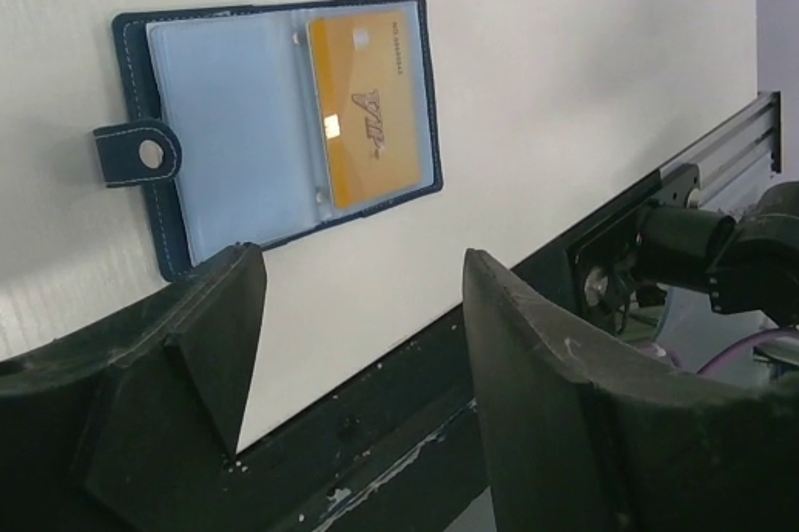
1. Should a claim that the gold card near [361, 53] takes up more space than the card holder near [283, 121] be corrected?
yes
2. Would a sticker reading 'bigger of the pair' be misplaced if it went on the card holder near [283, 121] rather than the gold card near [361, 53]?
no
